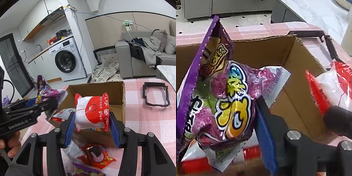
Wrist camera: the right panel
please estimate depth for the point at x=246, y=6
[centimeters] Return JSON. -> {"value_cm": 180.5}
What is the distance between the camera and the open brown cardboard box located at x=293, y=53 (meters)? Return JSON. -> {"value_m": 0.359}
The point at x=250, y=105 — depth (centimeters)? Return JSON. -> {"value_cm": 11.3}
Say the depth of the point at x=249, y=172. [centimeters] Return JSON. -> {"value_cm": 21.4}
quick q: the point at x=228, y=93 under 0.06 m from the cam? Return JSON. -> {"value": false}
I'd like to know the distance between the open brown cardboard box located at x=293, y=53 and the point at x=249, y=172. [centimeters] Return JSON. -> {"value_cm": 23.4}
